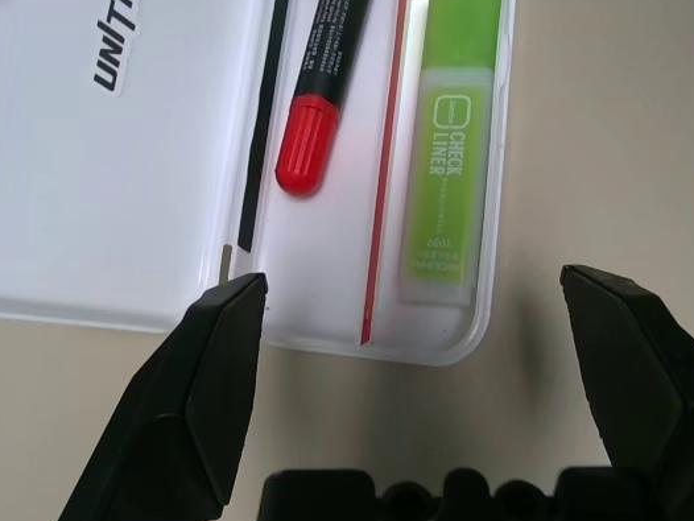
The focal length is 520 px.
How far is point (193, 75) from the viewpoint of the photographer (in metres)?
0.178

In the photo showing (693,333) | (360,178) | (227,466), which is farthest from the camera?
(360,178)

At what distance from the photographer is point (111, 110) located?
163 millimetres

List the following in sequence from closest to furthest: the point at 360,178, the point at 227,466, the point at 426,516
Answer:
the point at 426,516 < the point at 227,466 < the point at 360,178

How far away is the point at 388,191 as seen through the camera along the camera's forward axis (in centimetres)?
17.8

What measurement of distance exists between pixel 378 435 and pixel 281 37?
0.483 feet

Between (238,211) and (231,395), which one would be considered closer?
(231,395)

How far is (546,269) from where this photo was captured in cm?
16.3

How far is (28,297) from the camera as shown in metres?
0.149

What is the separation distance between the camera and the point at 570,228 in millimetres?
164

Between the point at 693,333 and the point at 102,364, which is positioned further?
the point at 102,364

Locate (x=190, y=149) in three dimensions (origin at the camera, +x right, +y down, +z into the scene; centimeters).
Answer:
(-5.2, -3.7, 17.7)

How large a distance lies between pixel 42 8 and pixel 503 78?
139 mm

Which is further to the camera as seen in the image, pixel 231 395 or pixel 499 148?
pixel 499 148

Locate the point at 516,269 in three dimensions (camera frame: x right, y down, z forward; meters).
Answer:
(0.055, 0.003, 0.165)

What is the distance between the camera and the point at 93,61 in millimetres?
160

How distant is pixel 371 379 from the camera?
168mm

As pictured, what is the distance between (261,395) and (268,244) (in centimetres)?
5.2

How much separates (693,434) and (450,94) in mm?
125

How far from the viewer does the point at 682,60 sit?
16.5cm

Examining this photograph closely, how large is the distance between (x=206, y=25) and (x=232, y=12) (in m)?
0.013

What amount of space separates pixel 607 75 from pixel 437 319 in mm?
100

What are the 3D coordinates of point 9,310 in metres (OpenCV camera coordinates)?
(-0.092, 0.014, 0.147)
